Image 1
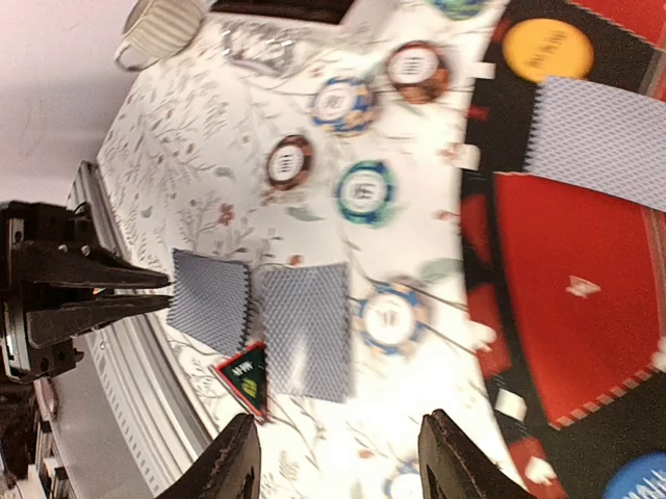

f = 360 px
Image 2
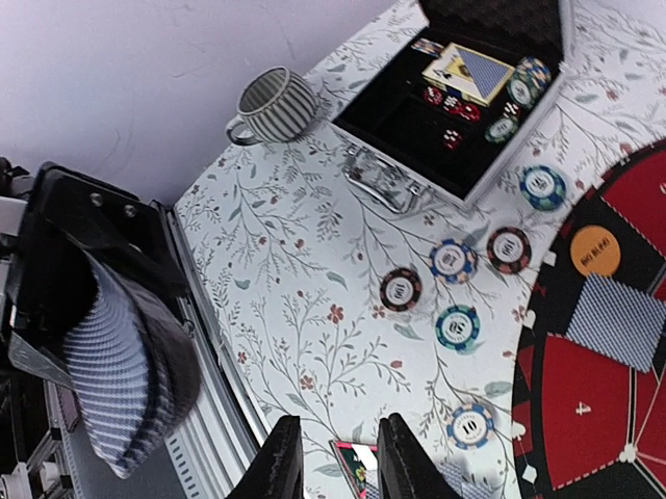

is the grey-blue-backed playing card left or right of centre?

right

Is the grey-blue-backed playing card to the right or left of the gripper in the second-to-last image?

right

